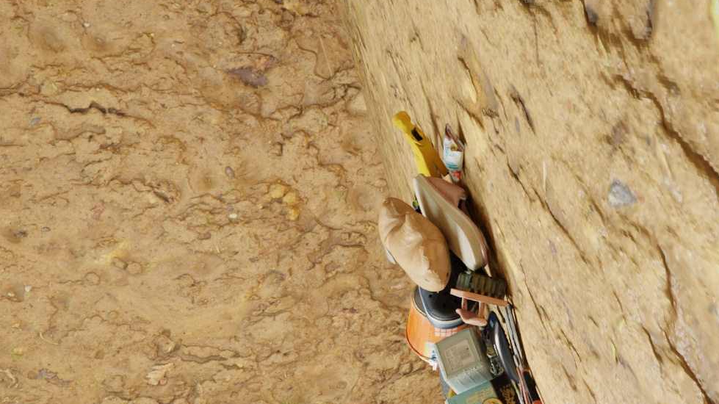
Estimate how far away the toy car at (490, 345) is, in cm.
111.8
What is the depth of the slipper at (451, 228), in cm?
103.7
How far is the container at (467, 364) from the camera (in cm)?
118.4
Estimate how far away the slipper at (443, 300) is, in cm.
120.1
